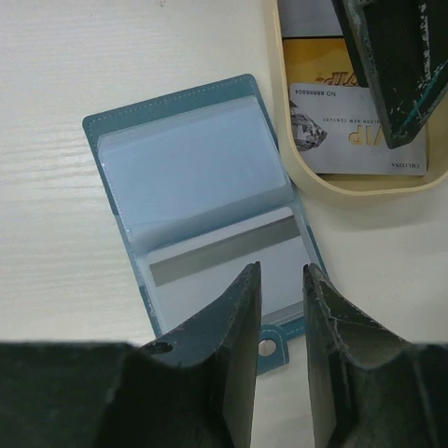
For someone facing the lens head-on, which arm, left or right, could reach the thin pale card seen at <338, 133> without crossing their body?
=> left
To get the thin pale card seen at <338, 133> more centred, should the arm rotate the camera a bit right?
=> yes
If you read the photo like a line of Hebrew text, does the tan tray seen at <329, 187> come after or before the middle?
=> before
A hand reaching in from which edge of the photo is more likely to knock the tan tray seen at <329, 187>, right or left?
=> right
